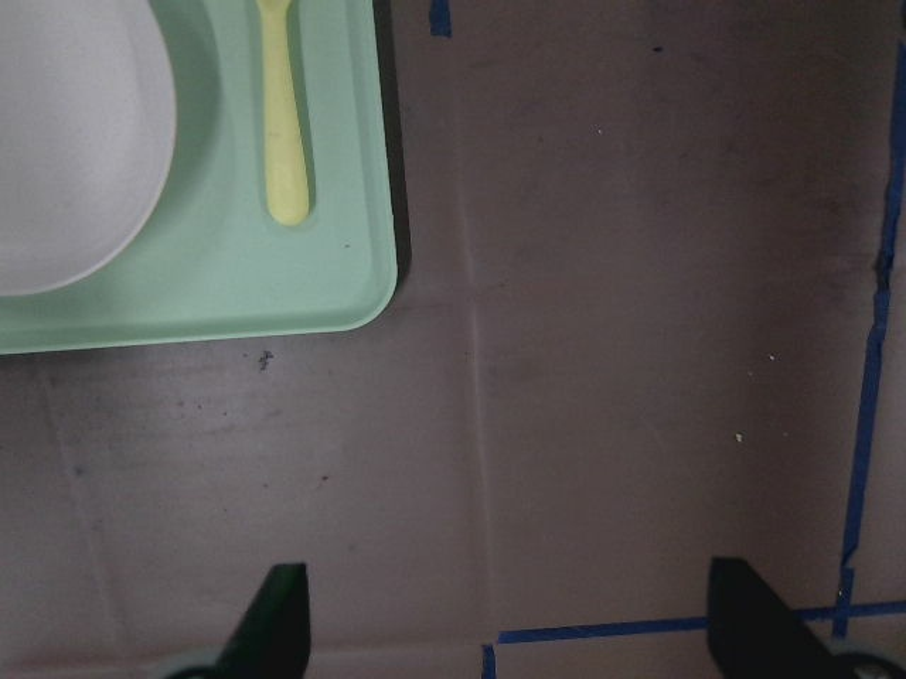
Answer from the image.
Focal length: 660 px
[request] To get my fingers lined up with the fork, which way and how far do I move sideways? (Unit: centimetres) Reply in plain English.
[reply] The sideways correction needed to align the end effector with the fork is 10.0 cm to the left.
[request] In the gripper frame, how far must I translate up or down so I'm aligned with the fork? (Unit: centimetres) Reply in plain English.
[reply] Viewed through the wrist-mounted camera, the fork is displaced vertically from the gripper's boresight by 13.1 cm up.
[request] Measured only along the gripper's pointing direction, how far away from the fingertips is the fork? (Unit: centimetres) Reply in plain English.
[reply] The remaining forward travel before the fingers are even with the fork is 19.3 cm.
